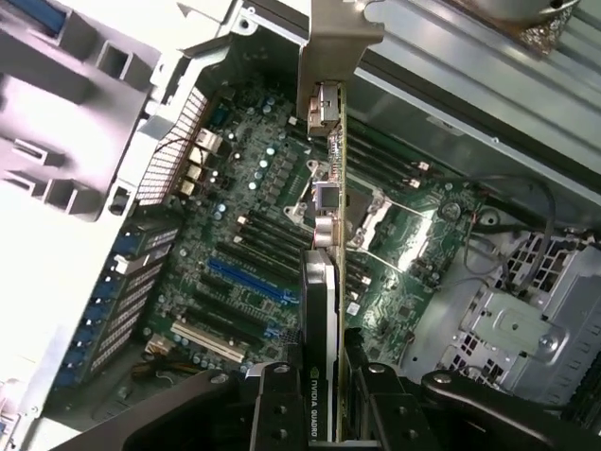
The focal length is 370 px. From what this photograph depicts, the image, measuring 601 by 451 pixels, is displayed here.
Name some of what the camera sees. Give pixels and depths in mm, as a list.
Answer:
- motherboard (253,226): 406 mm
- gpu (326,273): 136 mm

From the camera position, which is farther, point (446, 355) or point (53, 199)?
point (446, 355)

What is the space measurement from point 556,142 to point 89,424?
1.801ft

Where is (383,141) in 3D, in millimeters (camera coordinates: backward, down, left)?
(-403, -91, -90)

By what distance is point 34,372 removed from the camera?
0.871 feet

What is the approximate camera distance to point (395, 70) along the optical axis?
251 millimetres

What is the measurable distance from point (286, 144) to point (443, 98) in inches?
7.30

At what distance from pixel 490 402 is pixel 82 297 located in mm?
265

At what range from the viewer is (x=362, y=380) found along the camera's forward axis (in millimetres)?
103

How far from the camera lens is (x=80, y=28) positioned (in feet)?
1.244

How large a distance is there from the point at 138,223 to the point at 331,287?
0.228 meters

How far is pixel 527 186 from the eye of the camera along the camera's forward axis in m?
0.321

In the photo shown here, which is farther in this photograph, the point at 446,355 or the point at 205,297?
the point at 446,355

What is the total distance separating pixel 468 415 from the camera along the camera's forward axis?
9.0 centimetres

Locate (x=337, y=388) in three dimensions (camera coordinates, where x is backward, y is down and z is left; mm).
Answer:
(-131, 58, -13)

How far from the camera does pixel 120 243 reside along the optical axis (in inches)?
11.30

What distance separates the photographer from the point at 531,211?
39.7cm
